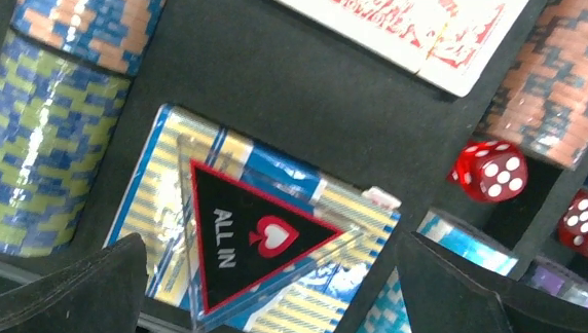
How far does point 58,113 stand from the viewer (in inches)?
5.13

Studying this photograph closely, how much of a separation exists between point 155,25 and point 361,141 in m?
0.08

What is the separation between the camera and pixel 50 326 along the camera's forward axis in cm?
8.1

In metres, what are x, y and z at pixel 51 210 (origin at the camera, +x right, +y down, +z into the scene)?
(-0.079, 0.014, 0.141)

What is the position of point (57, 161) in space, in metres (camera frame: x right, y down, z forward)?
(-0.074, -0.001, 0.135)

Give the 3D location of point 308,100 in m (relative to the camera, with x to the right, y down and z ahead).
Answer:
(0.005, -0.023, 0.154)

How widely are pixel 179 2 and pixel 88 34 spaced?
31 mm

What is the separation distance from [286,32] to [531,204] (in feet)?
0.38

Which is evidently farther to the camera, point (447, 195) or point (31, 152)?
point (447, 195)

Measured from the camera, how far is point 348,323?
0.585ft

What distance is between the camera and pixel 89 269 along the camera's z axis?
0.343 ft

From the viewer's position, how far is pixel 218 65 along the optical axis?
0.15m

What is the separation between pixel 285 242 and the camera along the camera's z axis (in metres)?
0.15

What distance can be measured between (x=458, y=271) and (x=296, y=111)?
0.08m

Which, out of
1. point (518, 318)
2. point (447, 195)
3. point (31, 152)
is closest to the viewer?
point (518, 318)

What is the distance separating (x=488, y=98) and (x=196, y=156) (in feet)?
0.34

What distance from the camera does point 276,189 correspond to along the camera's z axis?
151 mm

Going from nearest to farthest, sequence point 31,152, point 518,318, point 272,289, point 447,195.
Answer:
point 518,318
point 31,152
point 272,289
point 447,195

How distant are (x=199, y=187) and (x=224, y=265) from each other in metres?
0.03

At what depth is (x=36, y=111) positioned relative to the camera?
0.13m

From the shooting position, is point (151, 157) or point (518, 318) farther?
point (151, 157)

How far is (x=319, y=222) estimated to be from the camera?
15.3 centimetres

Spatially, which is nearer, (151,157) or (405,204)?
(151,157)
